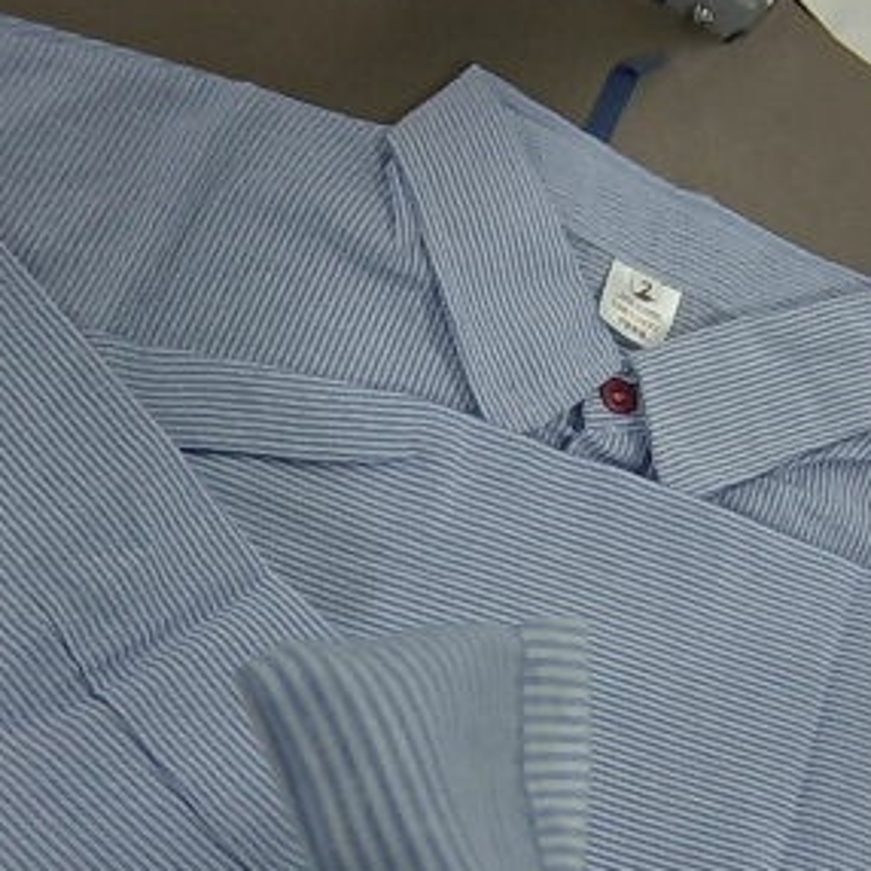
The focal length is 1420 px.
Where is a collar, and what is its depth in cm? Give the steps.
Pixel: (784, 366)
Edge pixels: (416, 208), (844, 435)
Apparent span = √((844 - 416)² + (435 - 208)²) = 484 px
True span ≈ 15.9 cm
Distance = focal length × true span / apparent span = 1420 × 15.9 / 484 = 46.6 cm
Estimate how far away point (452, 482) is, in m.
0.420
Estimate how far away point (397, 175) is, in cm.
43.7
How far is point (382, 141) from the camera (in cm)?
44.6
